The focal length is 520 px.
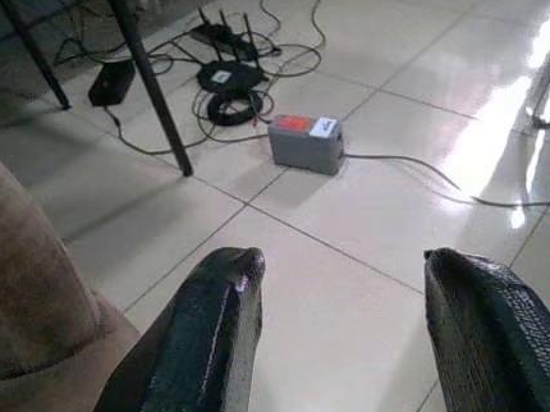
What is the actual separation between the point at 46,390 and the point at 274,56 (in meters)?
1.26

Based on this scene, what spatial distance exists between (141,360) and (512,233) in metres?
1.04

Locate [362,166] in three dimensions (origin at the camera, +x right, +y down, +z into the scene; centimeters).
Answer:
(20.3, -8.9, 119.0)

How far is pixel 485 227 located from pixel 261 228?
459 mm

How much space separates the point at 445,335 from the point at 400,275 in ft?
2.97

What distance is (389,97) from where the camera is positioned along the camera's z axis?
135.0cm

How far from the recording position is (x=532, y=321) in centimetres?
6.7

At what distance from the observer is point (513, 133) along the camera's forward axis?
3.883 feet

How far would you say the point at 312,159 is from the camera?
3.871ft

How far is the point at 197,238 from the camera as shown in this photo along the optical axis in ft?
3.67

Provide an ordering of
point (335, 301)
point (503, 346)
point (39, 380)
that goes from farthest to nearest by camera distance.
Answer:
point (335, 301)
point (39, 380)
point (503, 346)

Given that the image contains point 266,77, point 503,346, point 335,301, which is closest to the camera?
point 503,346

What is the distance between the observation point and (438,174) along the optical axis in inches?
44.62

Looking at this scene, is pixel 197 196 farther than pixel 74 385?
Yes

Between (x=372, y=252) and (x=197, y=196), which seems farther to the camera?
(x=197, y=196)

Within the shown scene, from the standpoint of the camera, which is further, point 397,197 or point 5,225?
point 397,197

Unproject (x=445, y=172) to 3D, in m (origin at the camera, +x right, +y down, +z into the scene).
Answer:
(0.381, -0.075, 1.135)

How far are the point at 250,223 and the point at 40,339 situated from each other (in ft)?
2.17

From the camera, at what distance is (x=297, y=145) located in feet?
3.83

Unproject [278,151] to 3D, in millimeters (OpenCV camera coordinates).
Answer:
(9, -125, 1214)

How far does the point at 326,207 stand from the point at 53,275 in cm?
72.6

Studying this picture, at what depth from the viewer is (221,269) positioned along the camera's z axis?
8.2 cm

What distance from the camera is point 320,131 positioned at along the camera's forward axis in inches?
44.59
